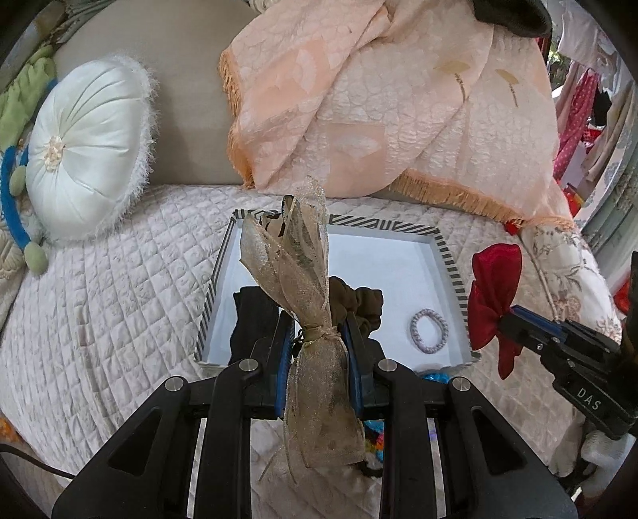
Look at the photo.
From this vantage point, how far off is the surface at (x=420, y=198)?
I'd estimate 43.0 centimeters.
Please compute the straight-line distance between the surface at (x=153, y=372) and the surface at (x=505, y=388).
The distance is about 46.1 centimeters.
Any idea how far the surface at (x=420, y=198) is from the surface at (x=321, y=347)?
It comes to 42.3 centimeters.
Looking at this photo, what's the depth of the surface at (x=391, y=278)?
I'd estimate 33.7 centimeters.
